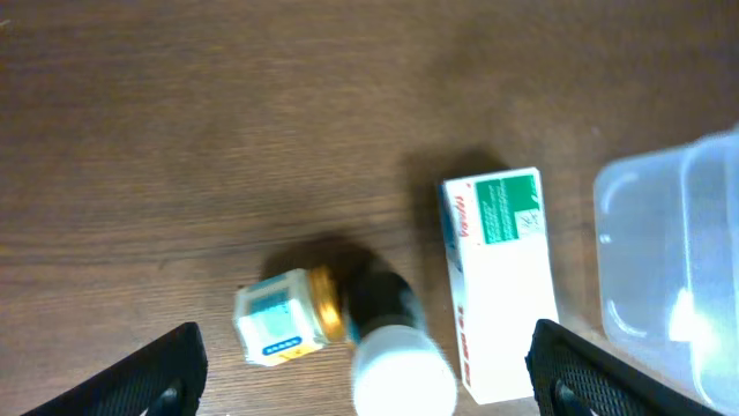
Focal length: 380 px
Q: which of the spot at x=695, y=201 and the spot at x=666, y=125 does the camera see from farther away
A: The spot at x=666, y=125.
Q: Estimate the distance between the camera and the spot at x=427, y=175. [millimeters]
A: 223 mm.
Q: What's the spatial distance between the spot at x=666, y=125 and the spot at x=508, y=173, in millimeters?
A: 123 mm.
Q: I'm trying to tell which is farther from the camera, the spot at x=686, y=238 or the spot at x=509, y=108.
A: The spot at x=509, y=108.
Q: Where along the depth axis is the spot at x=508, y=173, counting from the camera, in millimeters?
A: 197 mm.
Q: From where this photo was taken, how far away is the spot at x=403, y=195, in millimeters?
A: 223 mm.
